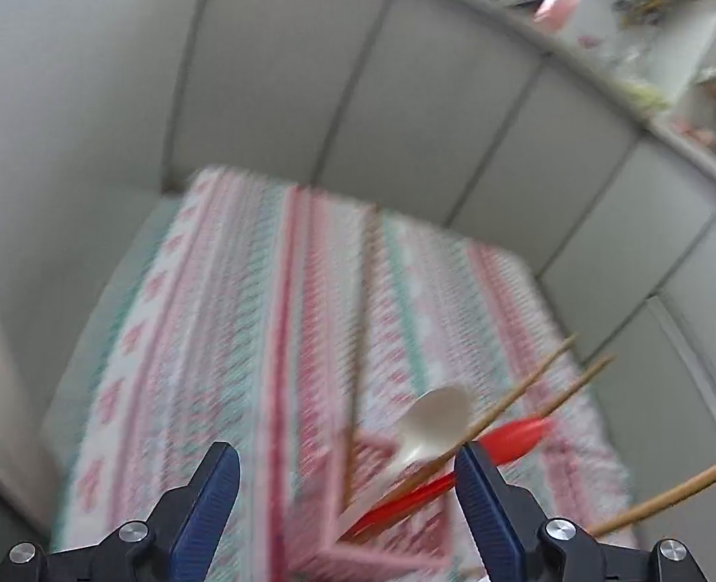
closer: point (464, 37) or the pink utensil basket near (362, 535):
The pink utensil basket near (362, 535)
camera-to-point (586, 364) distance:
103.9 cm
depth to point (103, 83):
46.8 cm
